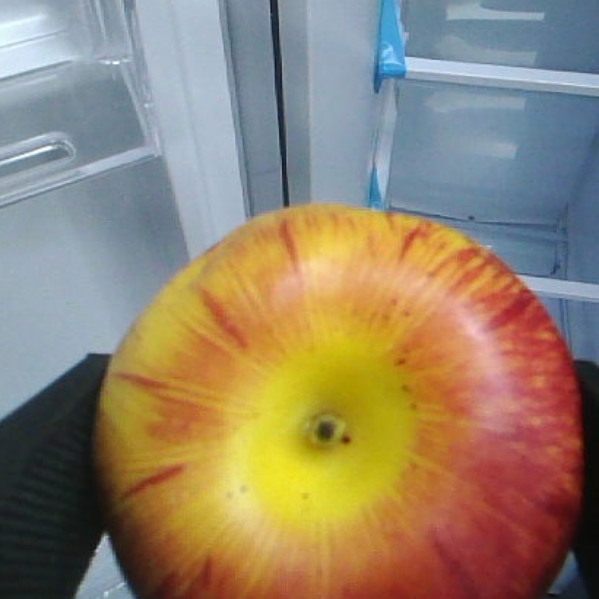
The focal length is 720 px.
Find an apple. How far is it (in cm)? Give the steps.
Pixel: (338, 414)
Edge pixels: (98, 403), (579, 403)
Size in pixels = 579 - 98 = 481 px
True size ≈ 6.6 cm
Distance from the camera = focal length · true size / size in pixels = 720 · 6.6 / 481 = 9.9 cm
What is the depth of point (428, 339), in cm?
9.3
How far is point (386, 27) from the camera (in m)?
0.532
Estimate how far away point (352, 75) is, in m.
0.463
